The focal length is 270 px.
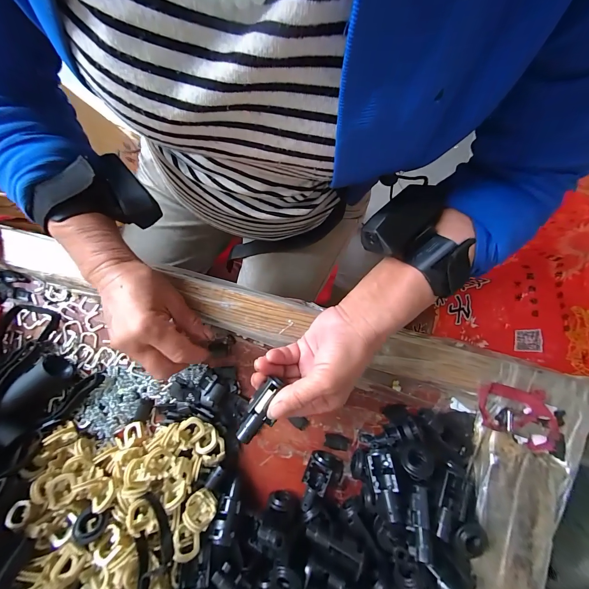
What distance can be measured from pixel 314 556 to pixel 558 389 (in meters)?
0.27

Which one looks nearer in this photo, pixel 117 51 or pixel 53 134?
pixel 117 51

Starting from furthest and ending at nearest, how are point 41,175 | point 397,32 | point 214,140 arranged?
point 41,175, point 214,140, point 397,32

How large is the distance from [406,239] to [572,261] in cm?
46.1

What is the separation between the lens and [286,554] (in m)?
0.23

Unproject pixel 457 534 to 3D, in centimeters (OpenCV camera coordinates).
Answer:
(13.4, 19.8, 22.4)

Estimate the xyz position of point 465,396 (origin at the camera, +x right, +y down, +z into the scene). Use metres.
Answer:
(0.170, 0.102, 0.272)

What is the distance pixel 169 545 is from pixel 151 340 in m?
0.17

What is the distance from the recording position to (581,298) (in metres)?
0.43

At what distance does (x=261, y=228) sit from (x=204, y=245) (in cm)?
16.2

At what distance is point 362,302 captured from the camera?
22.3cm

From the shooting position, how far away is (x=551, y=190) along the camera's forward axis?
199 mm

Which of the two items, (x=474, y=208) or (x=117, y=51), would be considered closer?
(x=117, y=51)

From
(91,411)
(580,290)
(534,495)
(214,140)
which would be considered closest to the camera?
(214,140)

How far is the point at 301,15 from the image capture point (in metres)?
0.11

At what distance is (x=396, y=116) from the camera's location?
0.478 feet

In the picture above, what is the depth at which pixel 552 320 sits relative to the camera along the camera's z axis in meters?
0.48

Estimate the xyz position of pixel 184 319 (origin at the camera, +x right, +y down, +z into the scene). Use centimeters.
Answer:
(-10.1, 2.4, 25.1)

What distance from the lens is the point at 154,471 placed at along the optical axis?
0.26 metres

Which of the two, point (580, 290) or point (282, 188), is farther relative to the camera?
point (580, 290)

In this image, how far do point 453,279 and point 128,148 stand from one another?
0.59m

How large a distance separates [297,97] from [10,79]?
216mm

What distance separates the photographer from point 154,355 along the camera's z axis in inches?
8.87
